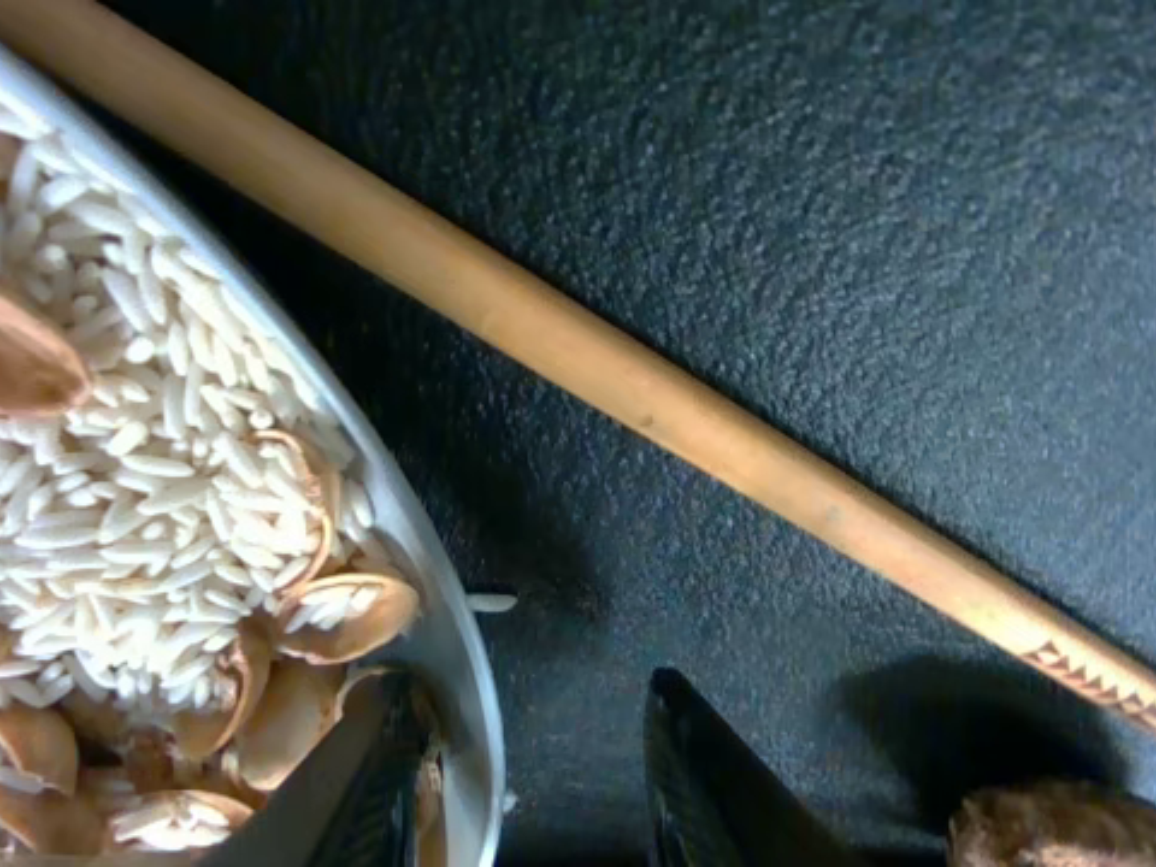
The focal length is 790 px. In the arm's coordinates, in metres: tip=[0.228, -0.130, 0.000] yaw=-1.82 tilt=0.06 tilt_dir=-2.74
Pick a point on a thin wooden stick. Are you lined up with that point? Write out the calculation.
Thin wooden stick: at (85, 46)
Where the gripper would land: (531, 658)
Gap right in the picture ≈ -0.036 m
Gap up in the picture ≈ 0.073 m
Picture right, in the arm's axes = (cos(yaw), sin(yaw)) = (cos(-1.82), sin(-1.82)) = (-0.247, -0.969)
Picture up, in the arm's axes = (-sin(yaw), cos(yaw)) = (0.969, -0.247)
Move = gap right * picture right + gap up * picture up = -0.036 * (-0.247, -0.969) + 0.073 * (0.969, -0.247) = (0.080, 0.017) m
Target = tip + move = (0.228, -0.130) + (0.080, 0.017) = (0.308, -0.113) m
Distance to move = sqrt(0.080^2 + 0.017^2) = 0.082 m
Lined up (within 0.02 m)? 0.082 >= 0.02, so no
